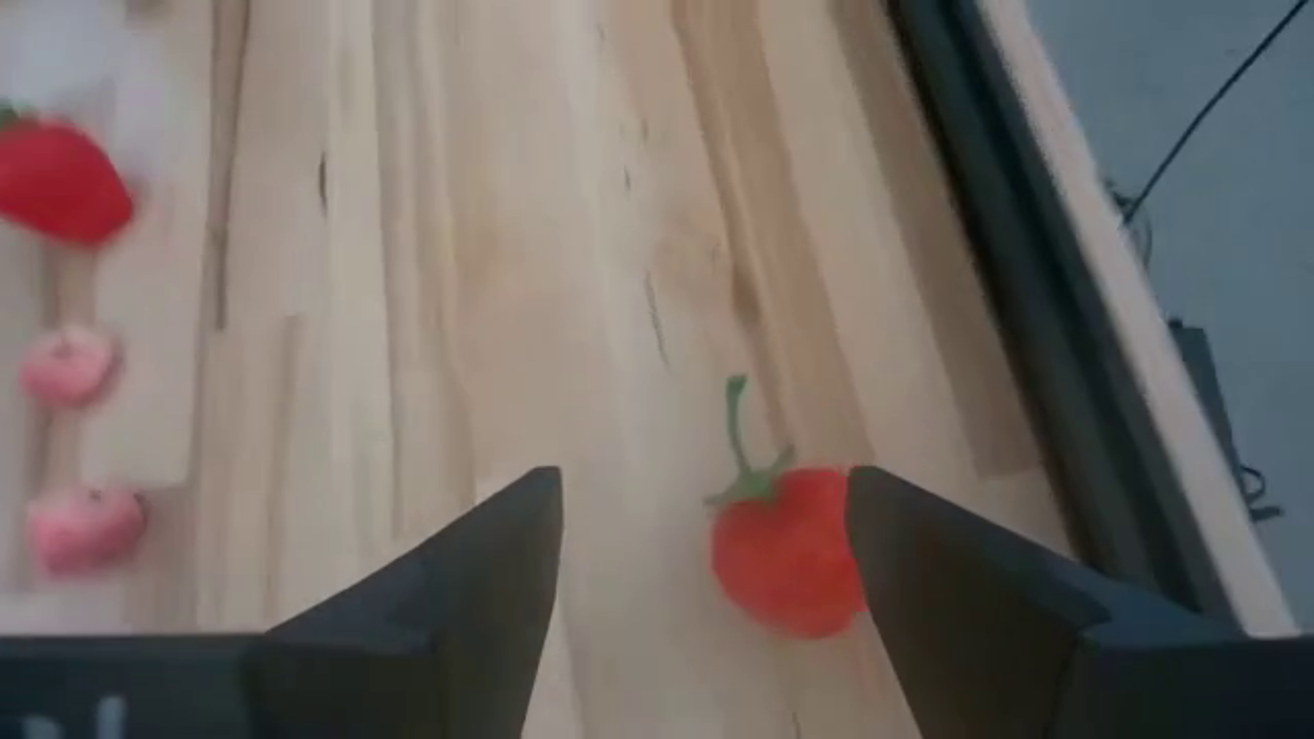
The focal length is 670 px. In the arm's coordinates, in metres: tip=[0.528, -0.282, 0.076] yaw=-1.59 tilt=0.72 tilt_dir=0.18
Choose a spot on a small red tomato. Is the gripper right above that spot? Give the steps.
Small red tomato: at (787, 553)
Spot straight below the gripper: (733, 522)
Gap right in the picture ≈ 0.012 m
Gap up in the picture ≈ -0.008 m
Picture right, in the arm's axes = (cos(yaw), sin(yaw)) = (cos(-1.59), sin(-1.59)) = (-0.019, -1.000)
Picture up, in the arm's axes = (-sin(yaw), cos(yaw)) = (1.000, -0.019)
Move = gap right × picture right + gap up × picture up = 0.012 × (-0.019, -1.000) + (-0.008) × (1.000, -0.019) = (-0.008, -0.012) m
Goal = tip + move = (0.528, -0.282) + (-0.008, -0.012) = (0.520, -0.294) m
Length of the move = √((-0.008)² + (-0.012)²) = 0.014 m
Lined up (within 0.02 m)? 0.014 < 0.02, so yes
